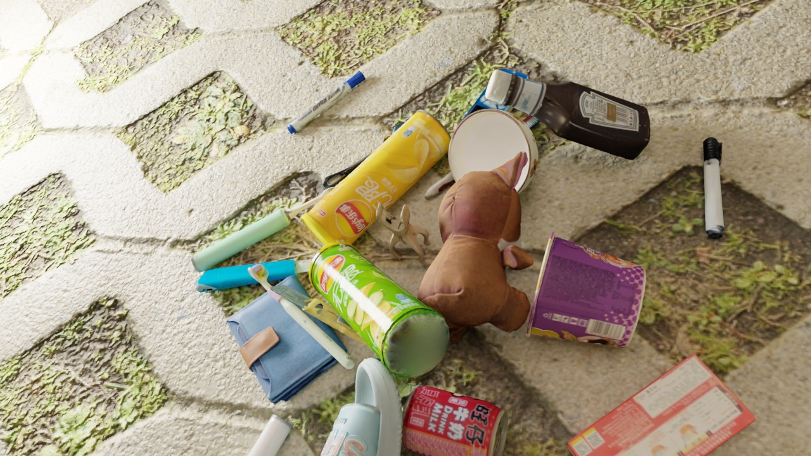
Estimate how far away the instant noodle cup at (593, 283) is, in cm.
59.1
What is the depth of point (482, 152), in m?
0.76
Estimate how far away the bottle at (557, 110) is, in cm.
69.5
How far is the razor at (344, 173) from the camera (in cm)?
81.4
